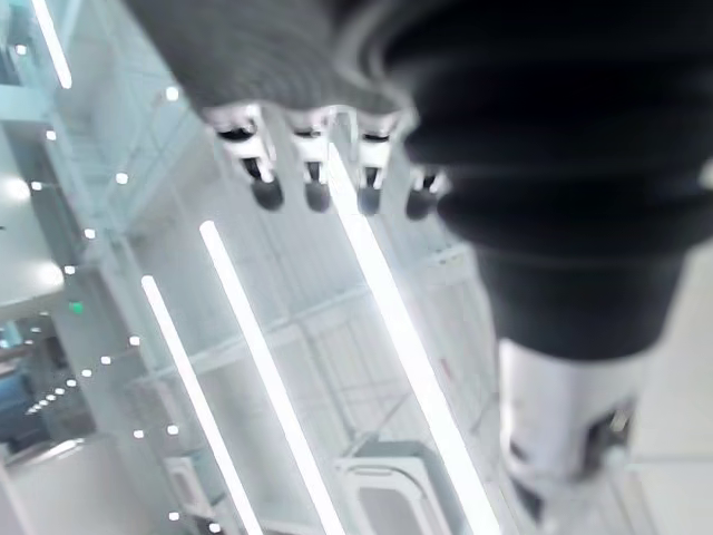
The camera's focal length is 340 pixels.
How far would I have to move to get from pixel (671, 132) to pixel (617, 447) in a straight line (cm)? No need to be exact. 11 centimeters.
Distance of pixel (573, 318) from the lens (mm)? 62 millimeters.
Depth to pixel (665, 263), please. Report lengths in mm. 56 millimeters.
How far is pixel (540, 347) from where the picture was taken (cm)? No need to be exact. 7 centimeters.
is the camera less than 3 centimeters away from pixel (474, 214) No.
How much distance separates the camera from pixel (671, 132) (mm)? 41 millimeters.
